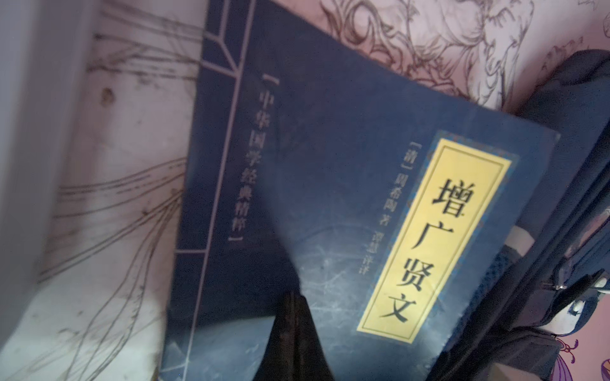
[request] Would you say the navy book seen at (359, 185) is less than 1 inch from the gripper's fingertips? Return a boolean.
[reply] False
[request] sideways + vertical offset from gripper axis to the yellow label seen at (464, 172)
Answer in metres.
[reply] Right: 0.072 metres and up: 0.053 metres
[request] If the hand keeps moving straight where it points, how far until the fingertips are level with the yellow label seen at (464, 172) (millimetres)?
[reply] 19 millimetres
